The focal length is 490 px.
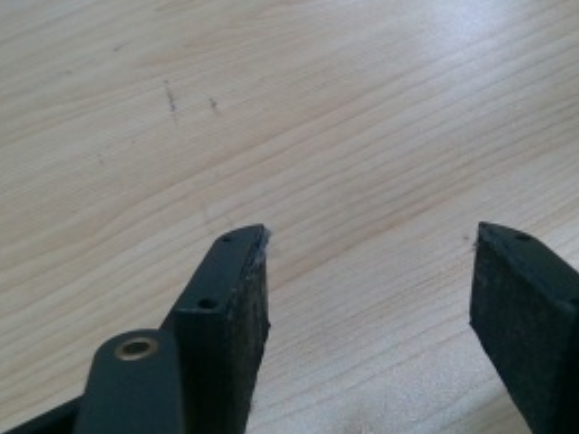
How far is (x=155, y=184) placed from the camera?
0.234 meters

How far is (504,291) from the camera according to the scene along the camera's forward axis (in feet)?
0.290

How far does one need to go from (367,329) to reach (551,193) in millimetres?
88

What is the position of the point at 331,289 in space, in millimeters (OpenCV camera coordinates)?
(16, 27, 178)

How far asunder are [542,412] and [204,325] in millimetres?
56

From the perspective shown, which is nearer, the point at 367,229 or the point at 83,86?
the point at 367,229

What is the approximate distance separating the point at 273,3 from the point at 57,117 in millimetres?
144

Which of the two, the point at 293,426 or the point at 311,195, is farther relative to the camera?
the point at 311,195

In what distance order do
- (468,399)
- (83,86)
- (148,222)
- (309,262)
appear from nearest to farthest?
(468,399) < (309,262) < (148,222) < (83,86)

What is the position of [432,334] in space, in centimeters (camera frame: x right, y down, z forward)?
(4.8, 3.9, 15.8)

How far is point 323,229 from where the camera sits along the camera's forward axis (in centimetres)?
19.4

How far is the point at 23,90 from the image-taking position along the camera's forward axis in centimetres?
31.2

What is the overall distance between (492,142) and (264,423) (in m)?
0.142

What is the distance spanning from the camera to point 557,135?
193mm

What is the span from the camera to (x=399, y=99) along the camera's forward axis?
0.227m

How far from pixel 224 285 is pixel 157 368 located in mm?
20

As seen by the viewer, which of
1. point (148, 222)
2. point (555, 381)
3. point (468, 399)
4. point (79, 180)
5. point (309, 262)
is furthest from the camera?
point (79, 180)

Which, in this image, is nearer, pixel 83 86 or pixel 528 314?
pixel 528 314

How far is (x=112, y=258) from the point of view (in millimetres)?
213

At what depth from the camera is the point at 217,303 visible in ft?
0.250

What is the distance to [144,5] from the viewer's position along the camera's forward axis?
339 mm

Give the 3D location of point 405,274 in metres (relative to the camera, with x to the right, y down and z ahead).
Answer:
(0.042, 0.021, 0.174)

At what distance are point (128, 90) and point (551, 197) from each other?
227 mm
